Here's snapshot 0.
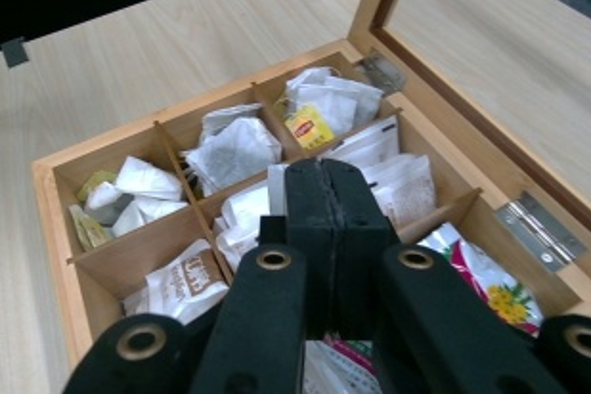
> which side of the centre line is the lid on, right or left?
right
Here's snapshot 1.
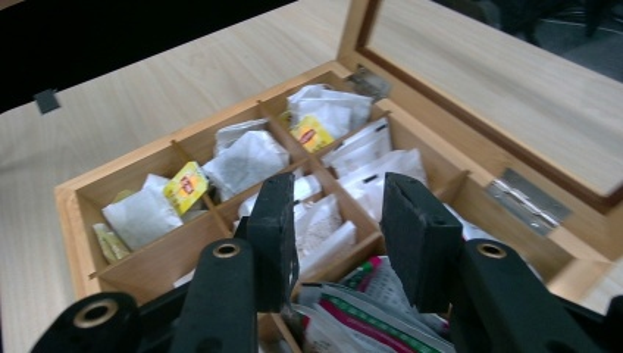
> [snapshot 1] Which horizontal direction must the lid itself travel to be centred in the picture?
left
